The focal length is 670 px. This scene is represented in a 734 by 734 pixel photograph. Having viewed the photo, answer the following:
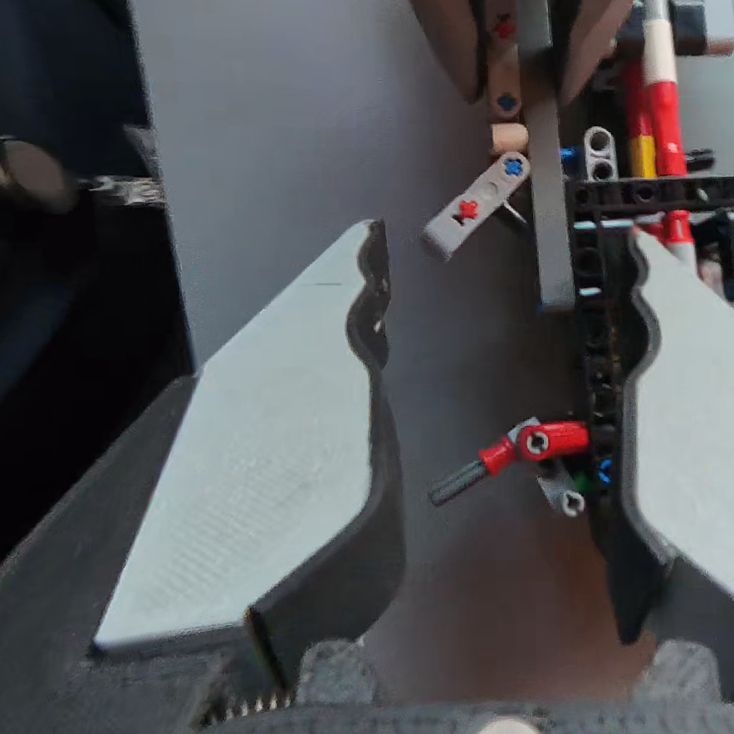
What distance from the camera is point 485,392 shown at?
8.02 inches

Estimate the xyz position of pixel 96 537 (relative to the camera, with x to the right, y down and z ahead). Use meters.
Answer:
(-0.027, 0.017, 0.080)

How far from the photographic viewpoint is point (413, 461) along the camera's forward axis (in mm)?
207

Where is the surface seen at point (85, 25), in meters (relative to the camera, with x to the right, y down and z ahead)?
(-0.125, -0.159, 0.327)

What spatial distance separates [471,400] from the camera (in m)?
0.205

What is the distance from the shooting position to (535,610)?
0.198 metres

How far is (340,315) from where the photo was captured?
108 millimetres

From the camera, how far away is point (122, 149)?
0.316 m

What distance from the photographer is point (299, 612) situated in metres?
0.070

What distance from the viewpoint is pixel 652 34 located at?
145 millimetres

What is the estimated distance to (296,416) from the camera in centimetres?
9.1

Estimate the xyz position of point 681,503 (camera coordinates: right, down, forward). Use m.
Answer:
(0.035, 0.015, 0.071)
